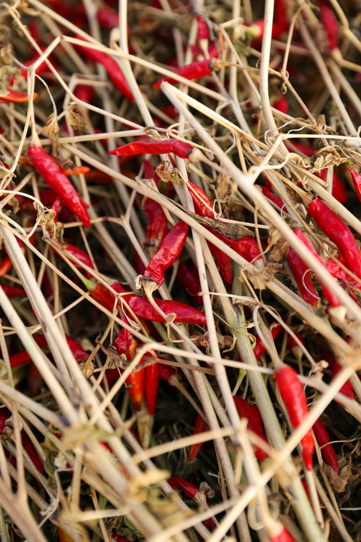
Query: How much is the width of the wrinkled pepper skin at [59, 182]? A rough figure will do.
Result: 1cm
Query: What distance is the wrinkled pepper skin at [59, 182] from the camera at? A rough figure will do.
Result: 31cm
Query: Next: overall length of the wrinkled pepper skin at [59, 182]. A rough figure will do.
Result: 6cm
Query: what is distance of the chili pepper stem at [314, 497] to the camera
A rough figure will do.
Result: 24cm
